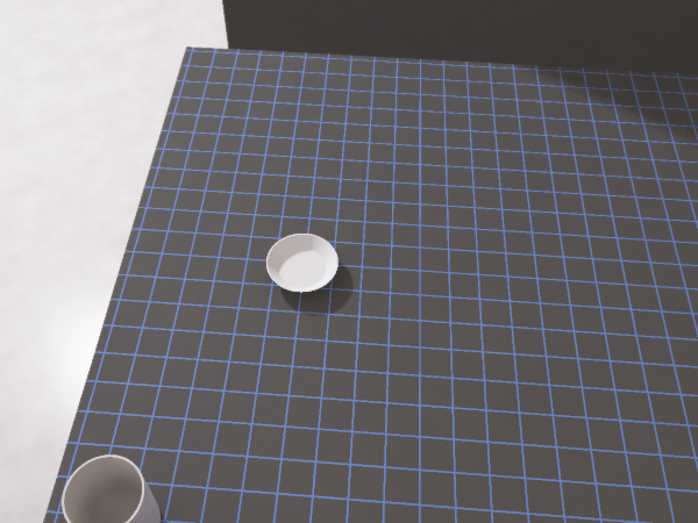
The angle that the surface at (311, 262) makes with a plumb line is 90 deg.
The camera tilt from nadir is 36 deg.
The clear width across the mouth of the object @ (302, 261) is 6 cm.
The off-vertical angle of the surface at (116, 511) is 90 deg.
